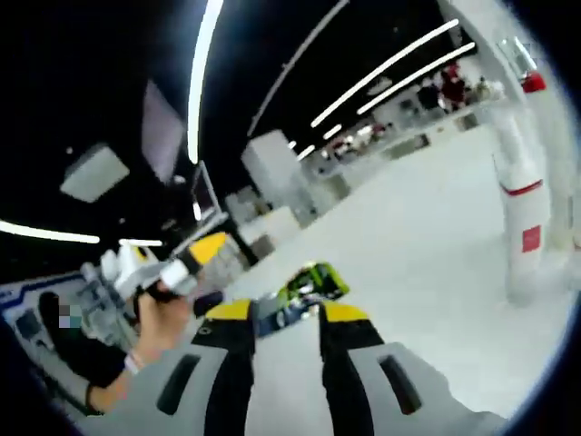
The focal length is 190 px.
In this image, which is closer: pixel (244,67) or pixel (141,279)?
Of pixel (141,279) and pixel (244,67), the one nearer the lens is pixel (141,279).
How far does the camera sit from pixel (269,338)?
From the viewpoint of this photo, pixel (269,338) is 19.9 centimetres away.
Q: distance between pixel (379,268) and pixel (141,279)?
The distance from pixel (379,268) to pixel (141,279) is 31.4 centimetres.
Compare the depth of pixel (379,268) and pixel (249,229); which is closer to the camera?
Comparing pixel (379,268) and pixel (249,229), the smaller distance from the camera belongs to pixel (379,268).
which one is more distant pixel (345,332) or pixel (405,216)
Between pixel (345,332) and pixel (405,216), the more distant from the lens is pixel (405,216).
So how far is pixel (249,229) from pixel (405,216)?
Measured in 3D, the distance from pixel (249,229) to pixel (405,216) is 183.3 centimetres.
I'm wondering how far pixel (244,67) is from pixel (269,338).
A straight line from pixel (269,338) to pixel (244,67) would be 300.5 centimetres long.
